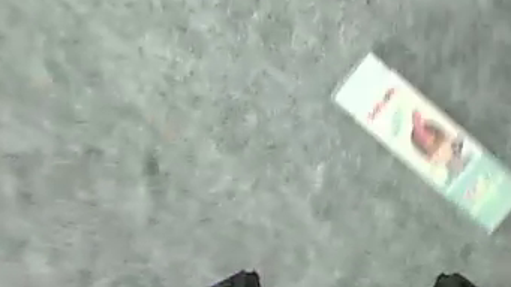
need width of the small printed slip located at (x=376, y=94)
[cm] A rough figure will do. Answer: Approximately 2cm.
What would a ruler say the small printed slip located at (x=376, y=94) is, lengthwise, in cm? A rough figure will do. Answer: Probably 7cm.
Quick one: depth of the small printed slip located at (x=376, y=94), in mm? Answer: Roughly 199mm from the viewpoint.
